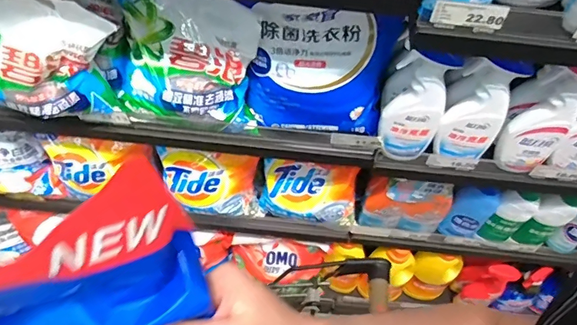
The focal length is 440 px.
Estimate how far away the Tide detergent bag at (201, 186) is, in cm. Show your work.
Opposite edges: (163, 178), (255, 187)
True size ≈ 20.6 cm
Size in the image = √((255 - 163)² + (187 - 178)²) = 92 px
Depth = focal length · true size / size in the image = 440 · 20.6 / 92 = 98.5 cm
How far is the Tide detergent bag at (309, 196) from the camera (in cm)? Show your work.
Opposite edges: (261, 191), (355, 201)
True size ≈ 21.5 cm
Size in the image = √((355 - 261)² + (201 - 191)²) = 95 px
Depth = focal length · true size / size in the image = 440 · 21.5 / 95 = 99.6 cm
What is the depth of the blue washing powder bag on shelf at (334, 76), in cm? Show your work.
Opposite edges: (248, 69), (387, 68)
True size ≈ 22.9 cm
Size in the image = √((387 - 248)² + (69 - 68)²) = 139 px
Depth = focal length · true size / size in the image = 440 · 22.9 / 139 = 72.5 cm
